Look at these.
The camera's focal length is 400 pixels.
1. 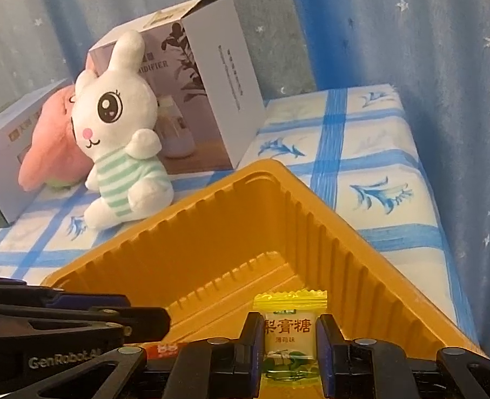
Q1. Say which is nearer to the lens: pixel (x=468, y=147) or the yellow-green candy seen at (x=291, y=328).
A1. the yellow-green candy seen at (x=291, y=328)

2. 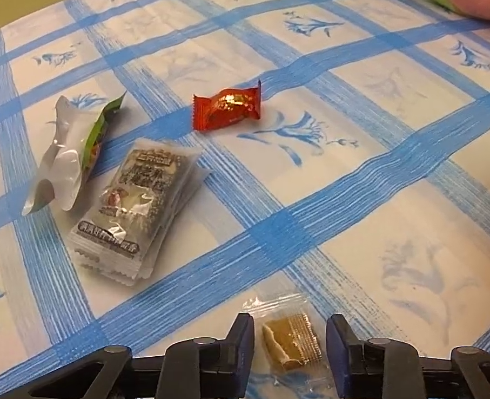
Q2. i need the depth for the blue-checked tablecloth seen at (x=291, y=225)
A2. 20.9 cm

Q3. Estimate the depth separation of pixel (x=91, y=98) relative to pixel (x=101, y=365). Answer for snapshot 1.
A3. 30.0 cm

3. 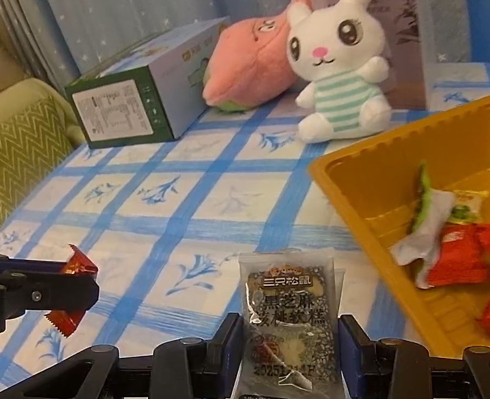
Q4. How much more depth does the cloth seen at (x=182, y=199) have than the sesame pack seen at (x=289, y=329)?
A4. 33.7 cm

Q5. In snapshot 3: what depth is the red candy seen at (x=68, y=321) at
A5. 17.9 cm

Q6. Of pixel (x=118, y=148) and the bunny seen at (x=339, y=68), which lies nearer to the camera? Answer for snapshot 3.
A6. the bunny seen at (x=339, y=68)

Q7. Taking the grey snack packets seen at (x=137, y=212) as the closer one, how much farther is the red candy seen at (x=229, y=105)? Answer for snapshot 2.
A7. 6.1 cm

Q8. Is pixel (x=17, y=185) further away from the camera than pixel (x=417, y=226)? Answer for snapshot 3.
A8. yes

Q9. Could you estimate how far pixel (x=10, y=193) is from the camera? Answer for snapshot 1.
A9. 55.2 cm

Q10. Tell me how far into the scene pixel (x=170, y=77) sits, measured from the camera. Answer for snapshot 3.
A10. 59.1 cm

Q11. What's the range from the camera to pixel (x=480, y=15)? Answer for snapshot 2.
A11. 38.6 cm

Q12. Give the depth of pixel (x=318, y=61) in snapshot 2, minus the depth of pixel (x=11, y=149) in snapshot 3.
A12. -86.3 cm

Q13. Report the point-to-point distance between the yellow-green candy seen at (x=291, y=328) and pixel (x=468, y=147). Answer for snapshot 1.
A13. 51.4 cm

